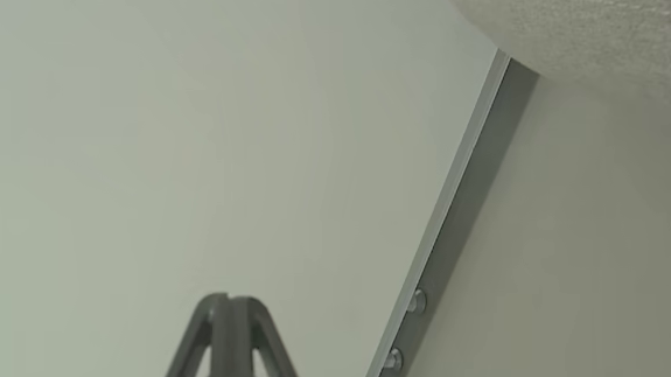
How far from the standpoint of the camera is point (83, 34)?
54.3 cm

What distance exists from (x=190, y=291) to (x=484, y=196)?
39.8 centimetres

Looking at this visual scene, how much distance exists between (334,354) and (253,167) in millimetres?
306

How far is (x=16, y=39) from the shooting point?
52.2 centimetres

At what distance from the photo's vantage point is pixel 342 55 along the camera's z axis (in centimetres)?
64.1

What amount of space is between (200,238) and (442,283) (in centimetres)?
36.2

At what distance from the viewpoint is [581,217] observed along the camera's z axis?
652mm

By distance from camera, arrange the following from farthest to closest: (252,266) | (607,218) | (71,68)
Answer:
(252,266) > (607,218) > (71,68)

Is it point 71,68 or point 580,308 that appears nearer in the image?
point 71,68

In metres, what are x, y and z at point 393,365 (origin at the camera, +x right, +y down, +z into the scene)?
(0.089, 0.271, 0.882)

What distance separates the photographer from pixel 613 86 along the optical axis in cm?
28.4

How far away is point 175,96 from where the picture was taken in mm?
596

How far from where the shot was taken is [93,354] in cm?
67.2

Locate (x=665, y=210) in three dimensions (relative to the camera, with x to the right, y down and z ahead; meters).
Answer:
(0.285, 0.023, 0.570)

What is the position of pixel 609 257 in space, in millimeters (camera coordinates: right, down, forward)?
(260, 70, 612)

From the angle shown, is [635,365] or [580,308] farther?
[580,308]

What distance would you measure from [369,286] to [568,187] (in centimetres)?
25.4

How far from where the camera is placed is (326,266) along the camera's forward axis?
73.6cm

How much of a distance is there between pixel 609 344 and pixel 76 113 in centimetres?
57.0

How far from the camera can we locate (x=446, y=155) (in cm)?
72.8

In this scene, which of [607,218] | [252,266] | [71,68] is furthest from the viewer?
[252,266]

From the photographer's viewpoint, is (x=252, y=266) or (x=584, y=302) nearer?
(x=584, y=302)

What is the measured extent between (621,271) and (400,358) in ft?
1.26
